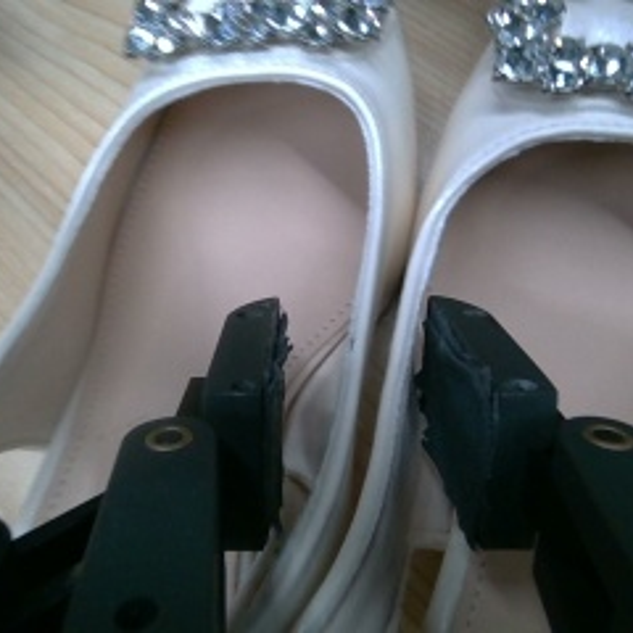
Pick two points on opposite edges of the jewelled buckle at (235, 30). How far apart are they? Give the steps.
Physical size ≈ 4.5 cm
Edge pixels: (130, 30), (381, 30)
Size in pixels = 381 − 130 = 251 px
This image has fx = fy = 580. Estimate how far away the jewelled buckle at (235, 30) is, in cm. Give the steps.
Distance = focal length × physical size / size in pixels = 580 × 4.5 / 251 = 10.4 cm
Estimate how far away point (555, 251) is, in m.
0.120
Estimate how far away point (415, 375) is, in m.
0.099
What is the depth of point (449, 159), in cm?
10.1
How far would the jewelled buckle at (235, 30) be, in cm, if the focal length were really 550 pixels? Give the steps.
Distance = focal length × physical size / size in pixels = 550 × 4.5 / 251 = 9.9 cm
